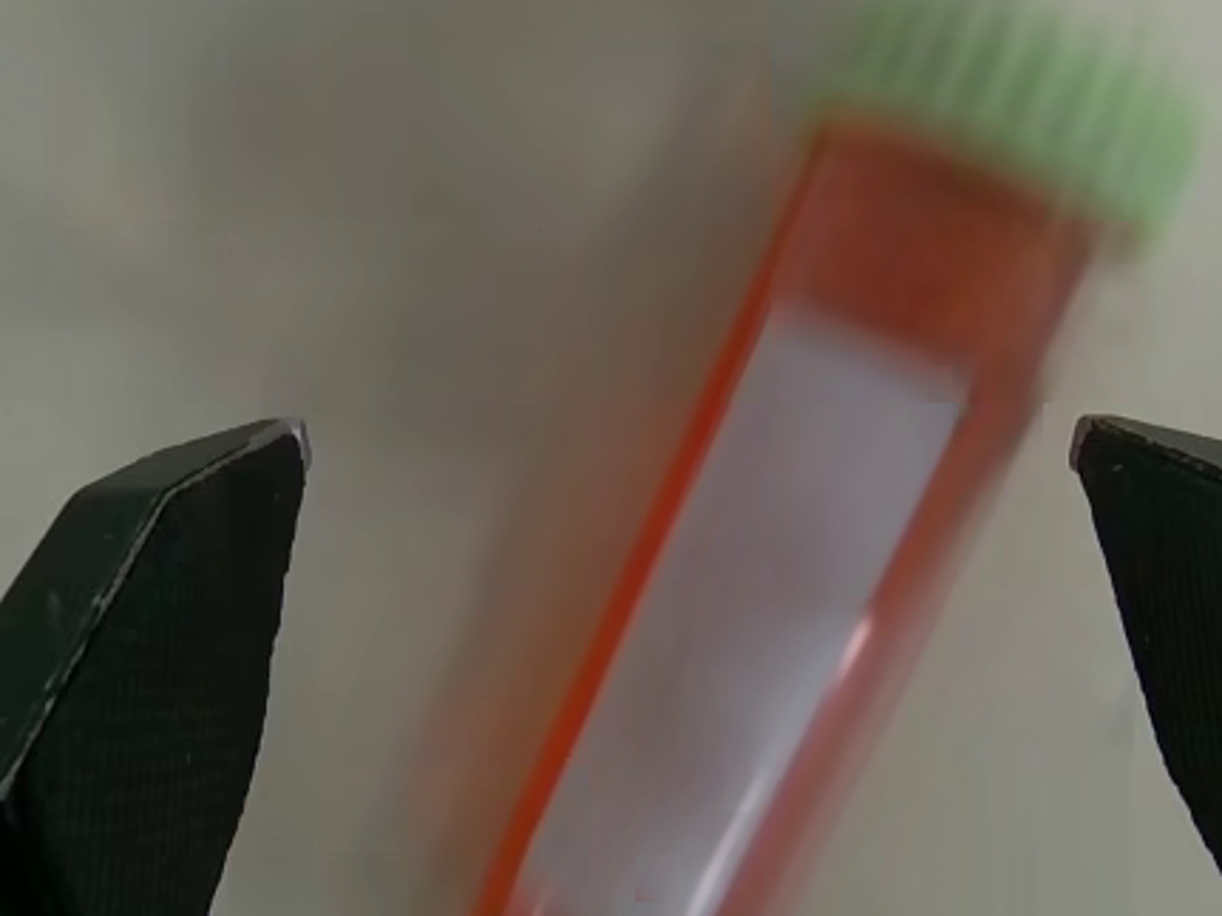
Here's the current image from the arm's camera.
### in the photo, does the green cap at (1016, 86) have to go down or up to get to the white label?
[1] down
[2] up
1

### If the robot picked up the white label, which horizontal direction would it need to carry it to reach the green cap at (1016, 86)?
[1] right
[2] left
1

